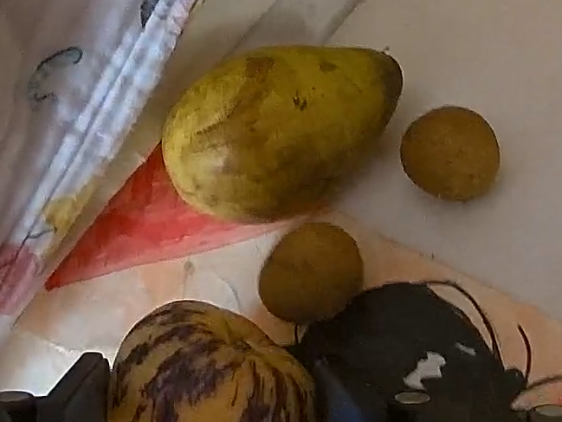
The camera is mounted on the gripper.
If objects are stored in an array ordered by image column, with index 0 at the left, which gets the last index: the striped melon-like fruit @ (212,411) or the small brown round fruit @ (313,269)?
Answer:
The small brown round fruit
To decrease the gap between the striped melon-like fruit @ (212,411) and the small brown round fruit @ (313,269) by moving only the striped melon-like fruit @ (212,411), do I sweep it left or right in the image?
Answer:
Right
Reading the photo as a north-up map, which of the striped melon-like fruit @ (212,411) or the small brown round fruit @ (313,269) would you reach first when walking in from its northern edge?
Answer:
The small brown round fruit
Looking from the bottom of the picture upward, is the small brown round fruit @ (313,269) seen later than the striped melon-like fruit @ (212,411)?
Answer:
Yes
